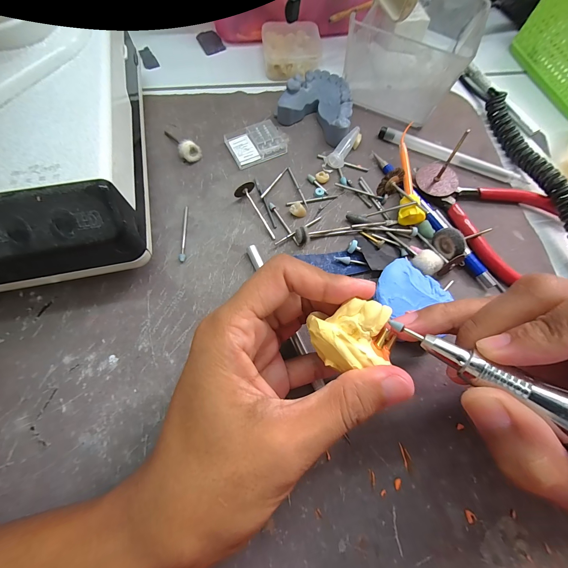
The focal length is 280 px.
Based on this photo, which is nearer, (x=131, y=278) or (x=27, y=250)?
(x=27, y=250)

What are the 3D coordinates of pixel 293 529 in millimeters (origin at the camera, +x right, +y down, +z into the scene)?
(5, 132, 150)

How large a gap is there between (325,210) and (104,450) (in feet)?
0.699

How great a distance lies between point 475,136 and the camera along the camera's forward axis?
254 mm

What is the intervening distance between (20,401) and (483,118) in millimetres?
423

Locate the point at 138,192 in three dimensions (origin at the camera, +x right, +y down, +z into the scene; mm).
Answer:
(-93, -59, 179)

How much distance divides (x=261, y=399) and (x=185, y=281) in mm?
113

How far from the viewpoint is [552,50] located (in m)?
0.267

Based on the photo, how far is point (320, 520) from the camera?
15.2cm

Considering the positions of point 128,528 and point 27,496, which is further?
point 27,496

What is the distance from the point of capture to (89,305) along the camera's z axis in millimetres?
186

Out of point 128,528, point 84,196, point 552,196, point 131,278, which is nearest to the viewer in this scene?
point 128,528

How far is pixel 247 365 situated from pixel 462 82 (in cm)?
35.3

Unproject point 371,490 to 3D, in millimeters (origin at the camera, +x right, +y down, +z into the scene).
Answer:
(50, 117, 158)

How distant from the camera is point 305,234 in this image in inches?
7.86

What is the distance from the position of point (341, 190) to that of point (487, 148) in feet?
0.475

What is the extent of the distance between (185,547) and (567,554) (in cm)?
20.6

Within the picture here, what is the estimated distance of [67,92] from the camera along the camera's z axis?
160mm

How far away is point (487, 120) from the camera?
262mm

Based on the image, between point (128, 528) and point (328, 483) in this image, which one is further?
point (328, 483)

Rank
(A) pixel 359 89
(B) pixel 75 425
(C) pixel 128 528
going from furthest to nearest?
(A) pixel 359 89
(B) pixel 75 425
(C) pixel 128 528

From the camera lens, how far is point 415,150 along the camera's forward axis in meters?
0.247

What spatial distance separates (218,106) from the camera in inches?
10.04
